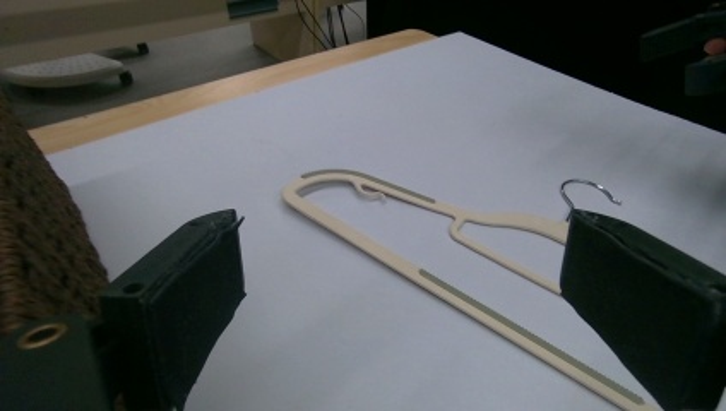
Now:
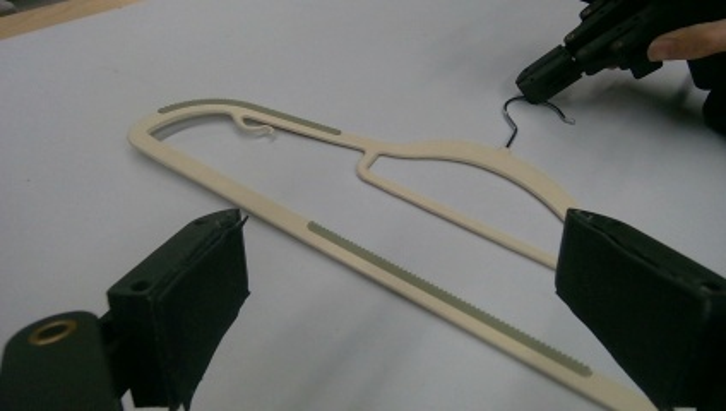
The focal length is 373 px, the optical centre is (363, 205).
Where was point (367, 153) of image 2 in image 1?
[456, 219]
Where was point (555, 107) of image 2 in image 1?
[604, 188]
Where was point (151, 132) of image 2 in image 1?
[296, 191]
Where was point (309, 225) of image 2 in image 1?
[419, 271]
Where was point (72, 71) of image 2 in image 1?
[231, 140]
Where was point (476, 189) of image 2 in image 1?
[543, 253]
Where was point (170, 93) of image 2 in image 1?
[303, 162]
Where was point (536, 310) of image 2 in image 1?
[596, 350]
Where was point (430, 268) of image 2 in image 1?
[511, 310]
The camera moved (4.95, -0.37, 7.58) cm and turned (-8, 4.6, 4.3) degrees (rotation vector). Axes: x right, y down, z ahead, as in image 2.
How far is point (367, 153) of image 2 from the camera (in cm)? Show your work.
Match in image 1: (456, 219)
Lens distortion: small
With the camera's turn undone = (456, 219) rotated by (8, -4.6, -4.3) degrees = (424, 161)
Shift in x = 424 - 367 = 57 px
Pixels from centre = 424 - 363 = 61 px
Depth = (focal length · move right - pixels from centre · move ahead) / shift = (373 · 4.95 - 61 · 7.58) / 57 = (1846.35 - 462.38) / 57 = 1383.97 / 57 = 24.3 cm
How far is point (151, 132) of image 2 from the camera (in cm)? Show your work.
Match in image 1: (296, 191)
Lens distortion: small
With the camera's turn undone = (296, 191) rotated by (8, -4.6, -4.3) degrees = (260, 144)
Shift in x = 260 - 151 = 109 px
Pixels from centre = 260 - 363 = -103 px
Depth = (focal length · move right - pixels from centre · move ahead) / shift = (373 · 4.95 - (-103) · 7.58) / 109 = (1846.35 - (-780.74)) / 109 = 2627.09 / 109 = 24.1 cm
